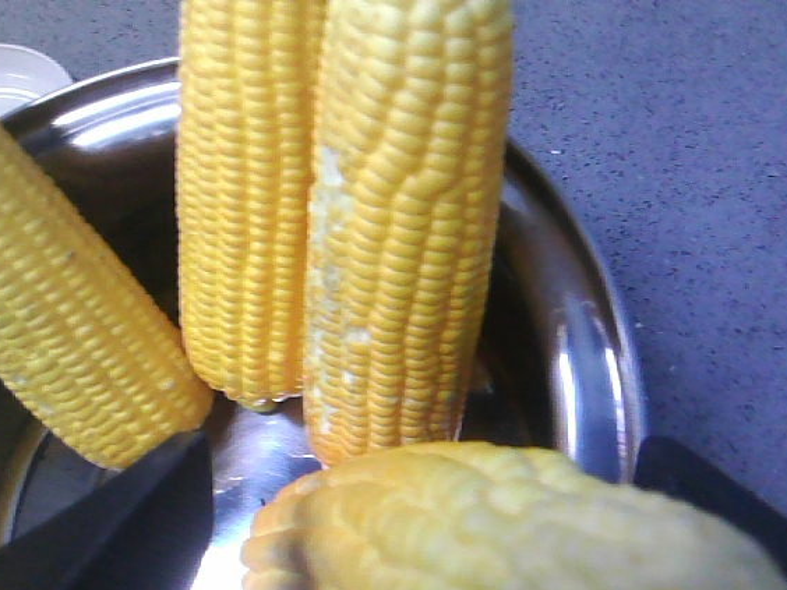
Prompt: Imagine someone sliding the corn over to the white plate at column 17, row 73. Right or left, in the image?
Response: Left

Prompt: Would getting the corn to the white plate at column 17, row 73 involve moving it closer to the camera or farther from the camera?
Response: Farther

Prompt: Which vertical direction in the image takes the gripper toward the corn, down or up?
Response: Up

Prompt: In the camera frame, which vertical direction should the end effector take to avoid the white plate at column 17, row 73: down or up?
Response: Down

